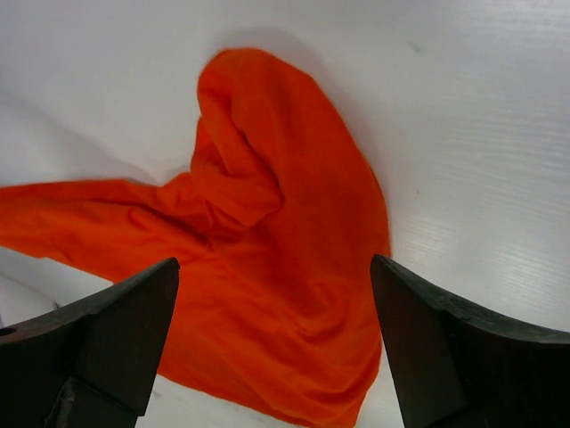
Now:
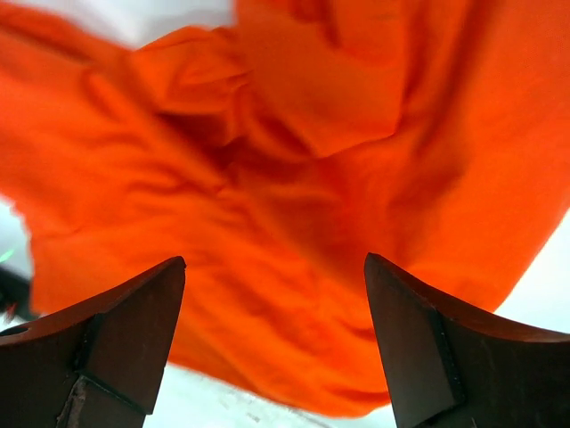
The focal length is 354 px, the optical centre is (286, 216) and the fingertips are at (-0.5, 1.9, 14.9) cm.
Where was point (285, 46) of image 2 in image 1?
[211, 177]
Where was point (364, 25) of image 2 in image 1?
[235, 163]
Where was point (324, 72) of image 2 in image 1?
[228, 185]
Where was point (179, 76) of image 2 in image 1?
[180, 197]
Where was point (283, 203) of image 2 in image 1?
[238, 257]
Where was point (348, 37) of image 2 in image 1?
[231, 168]
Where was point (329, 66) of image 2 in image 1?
[229, 182]
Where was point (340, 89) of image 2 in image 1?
[238, 191]
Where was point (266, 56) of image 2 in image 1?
[206, 182]
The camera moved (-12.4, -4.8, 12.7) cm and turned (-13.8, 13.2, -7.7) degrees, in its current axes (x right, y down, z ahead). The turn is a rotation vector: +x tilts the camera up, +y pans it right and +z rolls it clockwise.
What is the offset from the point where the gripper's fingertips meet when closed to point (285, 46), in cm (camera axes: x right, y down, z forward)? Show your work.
Match in image 1: (211, 177)
Lens distortion: small
Corrected for the turn = (211, 177) rotated by (13.8, -13.2, 7.7) degrees = (125, 62)
Shift in x = 125 − 285 = -160 px
Pixels from centre = 125 − 286 = -161 px
Depth = (focal length × move right − pixels from centre × move ahead) / shift = (354 × (-12.4) − (-161) × 12.7) / (-160) = (-4389.6 − (-2044.7)) / (-160) = -2344.9 / (-160) = 14.7 cm
Right of the camera = (x − centre x) × depth / focal length = (285 − 286) × 14.7 / 354 = 0.0 cm
Down from the camera = (y − centre y) × depth / focal length = (46 − 216) × 14.7 / 354 = -7.1 cm
Offset = (right, down, depth) − fingertips = (0.0, -7.1, 14.7) − (-0.5, 1.9, 14.9) = (0.5, -9.0, -0.2) cm
Would closing now pinch that exact spot? no
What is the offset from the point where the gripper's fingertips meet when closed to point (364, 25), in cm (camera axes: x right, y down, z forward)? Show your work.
Match in image 1: (235, 163)
Lens distortion: small
Corrected for the turn = (235, 163) rotated by (13.8, -13.2, 7.7) degrees = (155, 51)
Shift in x = 155 − 364 = -209 px
Pixels from centre = 155 − 286 = -131 px
Depth = (focal length × move right − pixels from centre × move ahead) / shift = (354 × (-12.4) − (-131) × 12.7) / (-209) = (-4389.6 − (-1663.7)) / (-209) = -2725.9 / (-209) = 13.0 cm
Right of the camera = (x − centre x) × depth / focal length = (364 − 286) × 13.0 / 354 = 2.9 cm
Down from the camera = (y − centre y) × depth / focal length = (25 − 216) × 13.0 / 354 = -7.0 cm
Offset = (right, down, depth) − fingertips = (2.9, -7.0, 13.0) − (-0.5, 1.9, 14.9) = (3.4, -8.9, -1.9) cm
Would closing now pinch that exact spot? no
